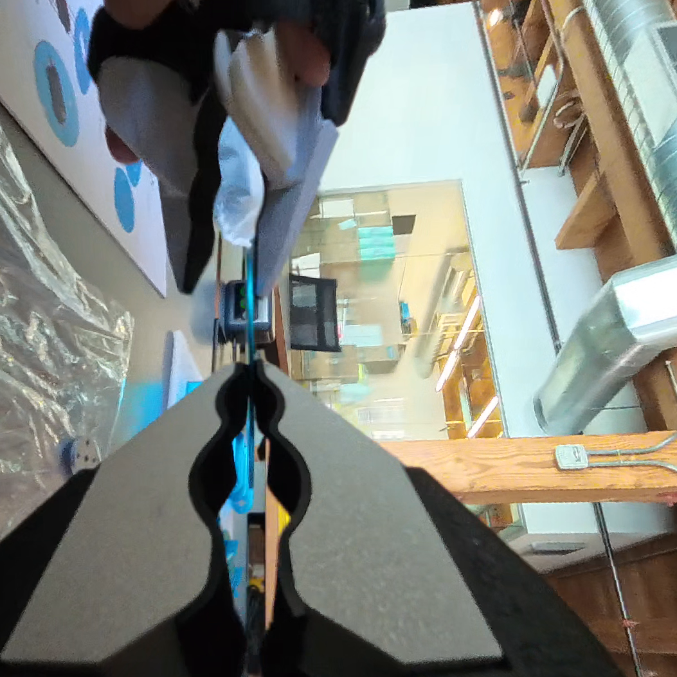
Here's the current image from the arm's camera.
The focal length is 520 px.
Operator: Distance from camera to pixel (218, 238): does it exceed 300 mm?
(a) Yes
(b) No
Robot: (a)
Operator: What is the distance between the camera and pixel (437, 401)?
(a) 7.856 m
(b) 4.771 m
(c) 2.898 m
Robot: (b)
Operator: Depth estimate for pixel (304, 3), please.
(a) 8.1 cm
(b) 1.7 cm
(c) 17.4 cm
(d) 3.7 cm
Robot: (c)
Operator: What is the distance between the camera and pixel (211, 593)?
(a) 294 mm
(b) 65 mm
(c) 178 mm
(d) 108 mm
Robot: (b)
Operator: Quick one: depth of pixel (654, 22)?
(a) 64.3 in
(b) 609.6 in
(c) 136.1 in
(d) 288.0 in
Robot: (c)
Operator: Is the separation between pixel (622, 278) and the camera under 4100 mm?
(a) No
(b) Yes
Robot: (b)
